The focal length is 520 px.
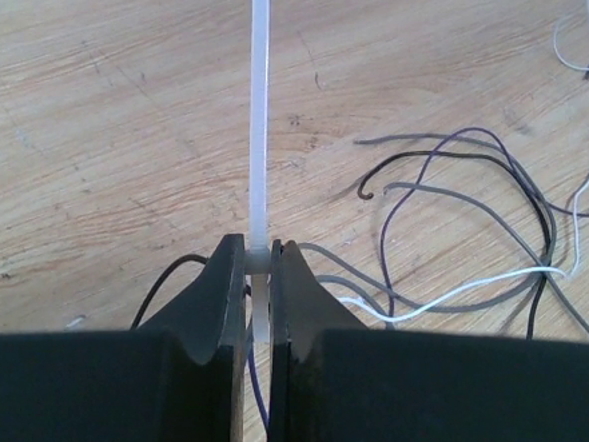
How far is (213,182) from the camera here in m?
0.297

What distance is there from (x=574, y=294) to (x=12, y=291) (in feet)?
0.987

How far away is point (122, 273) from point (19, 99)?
13.2 centimetres

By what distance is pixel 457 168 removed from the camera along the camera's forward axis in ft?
1.122

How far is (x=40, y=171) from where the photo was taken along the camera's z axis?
27.6cm

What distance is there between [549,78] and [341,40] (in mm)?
167

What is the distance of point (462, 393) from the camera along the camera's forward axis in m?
0.033

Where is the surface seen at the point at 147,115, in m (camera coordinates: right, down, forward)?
(-0.090, -0.064, 0.312)

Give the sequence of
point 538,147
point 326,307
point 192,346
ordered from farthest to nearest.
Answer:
point 538,147
point 326,307
point 192,346

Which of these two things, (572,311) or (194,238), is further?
(572,311)

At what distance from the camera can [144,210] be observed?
27.8cm

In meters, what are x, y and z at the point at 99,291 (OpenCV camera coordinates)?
(-0.095, 0.034, 0.250)

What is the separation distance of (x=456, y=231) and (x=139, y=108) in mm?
204

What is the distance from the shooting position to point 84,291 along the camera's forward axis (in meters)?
0.248

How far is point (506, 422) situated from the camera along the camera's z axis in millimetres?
32

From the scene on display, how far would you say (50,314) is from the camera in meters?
0.239

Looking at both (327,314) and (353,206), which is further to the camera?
(353,206)
